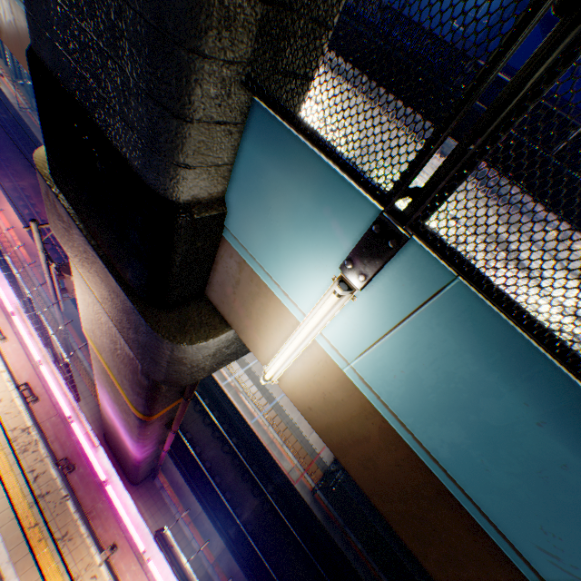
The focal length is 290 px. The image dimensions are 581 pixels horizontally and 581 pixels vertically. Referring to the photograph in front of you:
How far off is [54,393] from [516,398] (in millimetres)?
13117

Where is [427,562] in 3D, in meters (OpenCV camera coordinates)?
(1.41, 2.81, 3.00)

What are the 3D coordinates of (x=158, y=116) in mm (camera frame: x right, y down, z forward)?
(-999, -1315, 2197)

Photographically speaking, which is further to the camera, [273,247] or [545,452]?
[273,247]

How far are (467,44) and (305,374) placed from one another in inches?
1743

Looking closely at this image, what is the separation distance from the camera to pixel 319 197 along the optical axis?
2262 mm

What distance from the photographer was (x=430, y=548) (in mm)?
2893

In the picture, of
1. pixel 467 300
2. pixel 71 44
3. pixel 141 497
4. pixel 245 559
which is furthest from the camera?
pixel 245 559

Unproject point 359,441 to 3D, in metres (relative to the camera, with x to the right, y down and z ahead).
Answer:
(0.72, 1.58, 3.04)

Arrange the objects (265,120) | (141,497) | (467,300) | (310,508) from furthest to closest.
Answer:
(310,508) > (141,497) > (265,120) > (467,300)

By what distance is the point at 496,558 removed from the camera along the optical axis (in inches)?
95.0

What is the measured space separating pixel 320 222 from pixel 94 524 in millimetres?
10692

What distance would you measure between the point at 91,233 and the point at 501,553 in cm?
561

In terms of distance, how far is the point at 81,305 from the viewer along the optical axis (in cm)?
643

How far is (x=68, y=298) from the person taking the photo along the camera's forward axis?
43.4 ft

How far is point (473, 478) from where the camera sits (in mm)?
2244

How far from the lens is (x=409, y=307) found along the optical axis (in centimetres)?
209

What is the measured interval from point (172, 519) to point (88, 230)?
15.8 meters

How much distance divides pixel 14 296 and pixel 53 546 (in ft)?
29.0

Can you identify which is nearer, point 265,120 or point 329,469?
point 265,120

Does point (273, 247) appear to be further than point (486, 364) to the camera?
Yes

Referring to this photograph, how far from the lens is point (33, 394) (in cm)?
887

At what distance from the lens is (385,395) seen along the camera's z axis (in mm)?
2529
